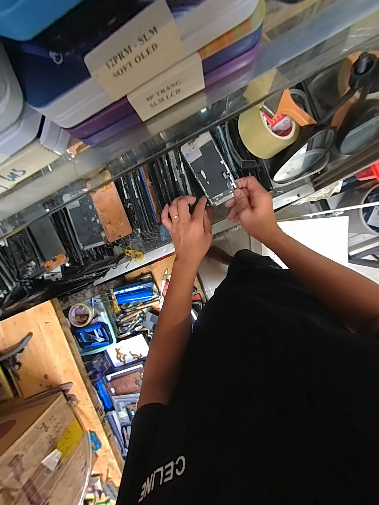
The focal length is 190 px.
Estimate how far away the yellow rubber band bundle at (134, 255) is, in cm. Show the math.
Edges: (124, 250), (142, 259)
True size ≈ 5.9 cm
Apparent size = √((142 − 124)² + (259 − 250)²) = 20 px
Distance = focal length × true size / apparent size = 190 × 5.9 / 20 = 56.0 cm
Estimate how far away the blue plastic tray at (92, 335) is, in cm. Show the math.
Edges: (76, 340), (110, 332)
True size ≈ 14.2 cm
Apparent size = √((110 − 76)² + (340 − 332)²) = 35 px
Distance = focal length × true size / apparent size = 190 × 14.2 / 35 = 77.1 cm
